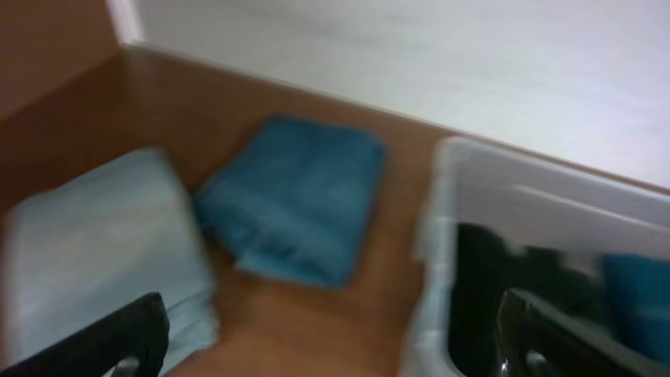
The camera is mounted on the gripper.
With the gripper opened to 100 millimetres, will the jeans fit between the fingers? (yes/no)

no

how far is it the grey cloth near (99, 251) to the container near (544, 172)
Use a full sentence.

The direct distance between the grey cloth and the container works out to 480 millimetres.

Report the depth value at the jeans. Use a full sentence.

Seen from the camera, the jeans lie at a depth of 405 millimetres.

